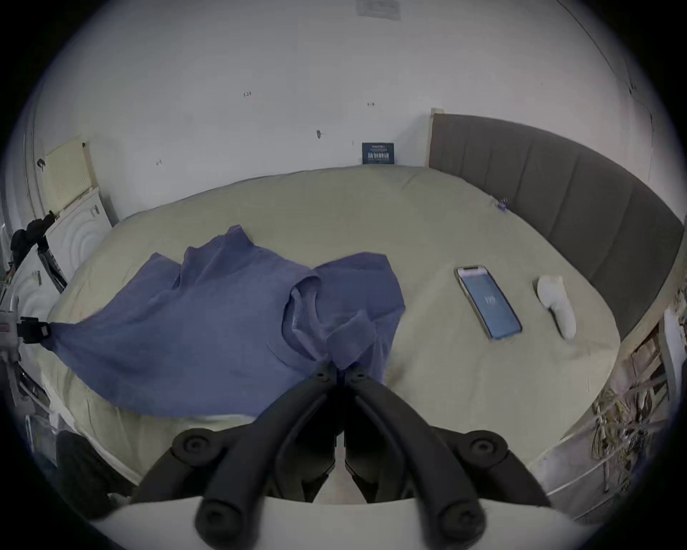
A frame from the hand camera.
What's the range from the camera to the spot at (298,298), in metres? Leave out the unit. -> 0.261
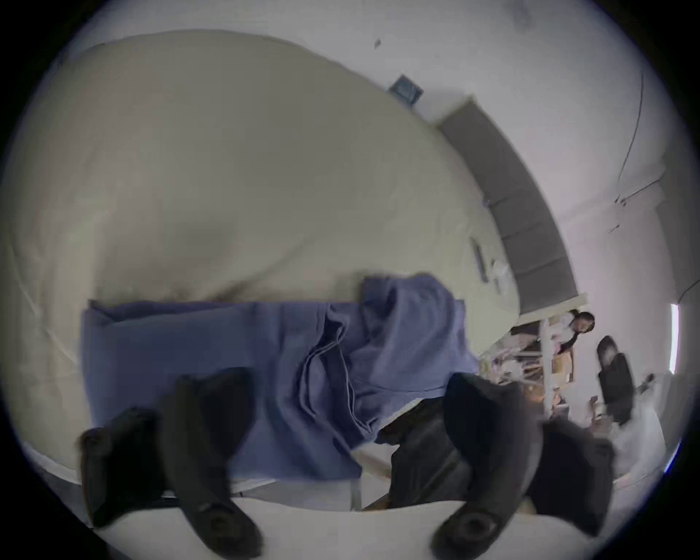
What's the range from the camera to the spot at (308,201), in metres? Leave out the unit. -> 0.244
